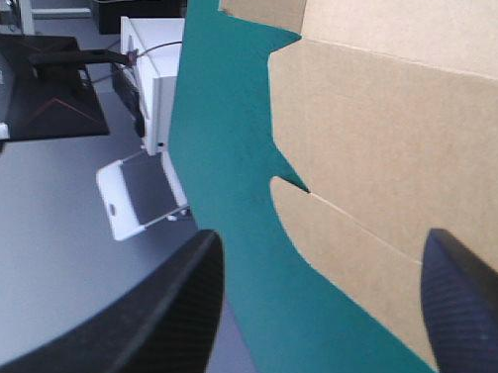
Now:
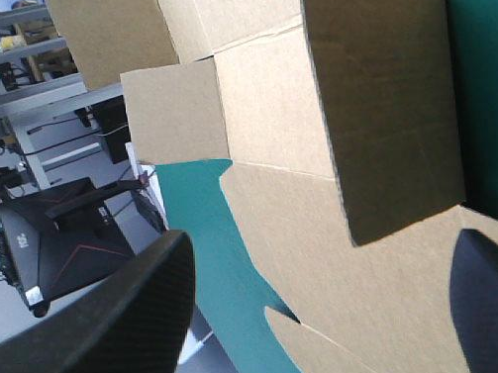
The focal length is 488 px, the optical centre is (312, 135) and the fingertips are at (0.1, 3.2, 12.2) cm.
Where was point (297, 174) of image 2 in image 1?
[376, 55]
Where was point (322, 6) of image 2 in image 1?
out of view
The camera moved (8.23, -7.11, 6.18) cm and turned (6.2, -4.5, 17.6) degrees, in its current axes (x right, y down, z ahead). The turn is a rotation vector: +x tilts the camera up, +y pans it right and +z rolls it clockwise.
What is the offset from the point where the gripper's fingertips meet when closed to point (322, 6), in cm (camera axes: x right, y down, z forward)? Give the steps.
Same point in image 1: out of view, so can't triangulate
Depth ≈ 15.8 cm
Right of the camera = (x − centre x) × depth ÷ focal length = (322 − 312) × 15.8 ÷ 488 = 0.3 cm
Down from the camera = (y − centre y) × depth ÷ focal length = (6 − 135) × 15.8 ÷ 488 = -4.2 cm
From the fingertips = (right, down, depth) − fingertips = (0.3, -4.2, 15.8) − (0.1, 3.2, 12.2) = (0.2, -7.4, 3.6) cm
Between the fingers? no
